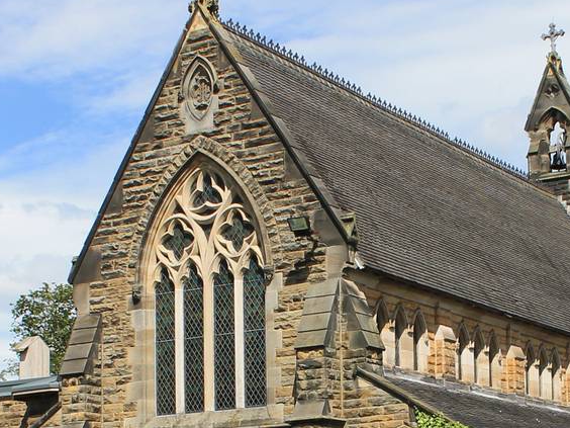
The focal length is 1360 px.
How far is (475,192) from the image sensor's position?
35.1 metres

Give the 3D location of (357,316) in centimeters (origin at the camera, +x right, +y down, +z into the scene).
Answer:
(126, 178, 2370)

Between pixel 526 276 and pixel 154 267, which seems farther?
pixel 526 276

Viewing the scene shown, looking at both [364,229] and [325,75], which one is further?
[325,75]

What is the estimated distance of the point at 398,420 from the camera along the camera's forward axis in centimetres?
2300

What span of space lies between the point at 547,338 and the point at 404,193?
17.5ft

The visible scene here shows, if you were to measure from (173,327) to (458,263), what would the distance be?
259 inches

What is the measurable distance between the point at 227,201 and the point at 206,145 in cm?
117

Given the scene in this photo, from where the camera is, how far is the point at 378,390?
2319 cm

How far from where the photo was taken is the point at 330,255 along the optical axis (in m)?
24.1

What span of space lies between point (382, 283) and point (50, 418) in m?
7.48

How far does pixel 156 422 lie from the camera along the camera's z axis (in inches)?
1015

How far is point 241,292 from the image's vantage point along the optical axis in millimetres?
25389

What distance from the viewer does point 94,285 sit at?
88.9ft

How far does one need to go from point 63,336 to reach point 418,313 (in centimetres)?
2901

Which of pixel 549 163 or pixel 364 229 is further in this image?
pixel 549 163

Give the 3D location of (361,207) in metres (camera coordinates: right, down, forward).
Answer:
(1.49, -0.12, 26.58)

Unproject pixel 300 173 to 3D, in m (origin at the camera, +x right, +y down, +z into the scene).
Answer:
(0.29, -0.73, 24.75)

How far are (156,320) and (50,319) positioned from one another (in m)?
28.2

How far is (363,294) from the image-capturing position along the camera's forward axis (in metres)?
24.5

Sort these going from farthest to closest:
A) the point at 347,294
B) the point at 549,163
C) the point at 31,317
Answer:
the point at 31,317, the point at 549,163, the point at 347,294

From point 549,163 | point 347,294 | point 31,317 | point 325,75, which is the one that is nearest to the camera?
point 347,294

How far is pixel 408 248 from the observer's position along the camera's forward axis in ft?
88.9
